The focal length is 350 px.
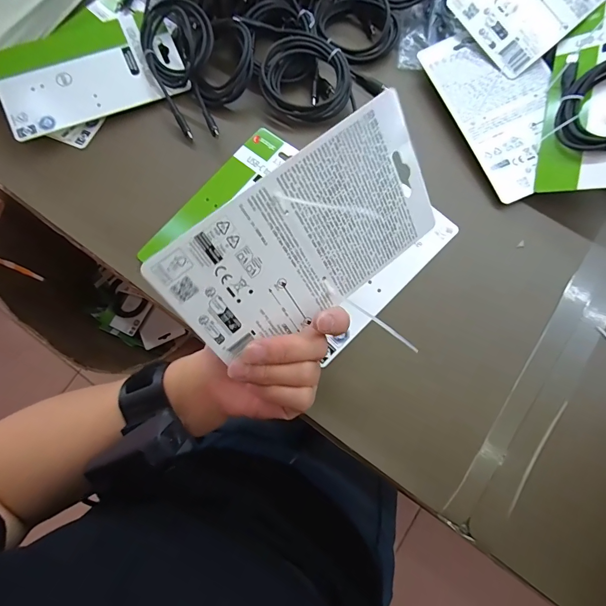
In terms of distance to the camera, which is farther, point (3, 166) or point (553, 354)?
point (3, 166)

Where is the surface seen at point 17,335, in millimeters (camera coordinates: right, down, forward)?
(-1090, 122, 1325)

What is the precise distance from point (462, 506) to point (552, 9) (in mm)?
437

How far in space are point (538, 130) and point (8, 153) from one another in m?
0.510

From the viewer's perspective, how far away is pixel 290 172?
0.199 metres

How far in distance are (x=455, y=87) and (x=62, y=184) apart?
1.339 feet

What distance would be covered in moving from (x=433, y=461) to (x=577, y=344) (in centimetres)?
15.2

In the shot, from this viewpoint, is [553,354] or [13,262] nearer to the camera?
[553,354]

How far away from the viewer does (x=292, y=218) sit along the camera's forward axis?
0.209 metres

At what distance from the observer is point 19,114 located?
1.126ft

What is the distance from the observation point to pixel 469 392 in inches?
11.62

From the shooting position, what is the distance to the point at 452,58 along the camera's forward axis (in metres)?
0.345

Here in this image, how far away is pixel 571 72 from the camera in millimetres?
308

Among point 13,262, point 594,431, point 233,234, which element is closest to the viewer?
point 233,234

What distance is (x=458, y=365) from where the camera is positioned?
309 millimetres

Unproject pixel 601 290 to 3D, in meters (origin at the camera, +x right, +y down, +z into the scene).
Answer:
(0.254, -0.011, 0.297)

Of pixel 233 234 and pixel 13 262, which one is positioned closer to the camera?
pixel 233 234

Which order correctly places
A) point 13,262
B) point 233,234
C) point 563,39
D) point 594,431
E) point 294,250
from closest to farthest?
point 233,234 → point 294,250 → point 594,431 → point 563,39 → point 13,262

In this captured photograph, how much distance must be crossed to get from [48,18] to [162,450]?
0.478m

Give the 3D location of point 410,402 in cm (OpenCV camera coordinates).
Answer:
(9.7, 9.0, 31.4)

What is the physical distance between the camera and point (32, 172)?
35.3 cm

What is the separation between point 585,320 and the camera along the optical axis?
0.958 ft

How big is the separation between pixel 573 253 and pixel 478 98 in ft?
0.555
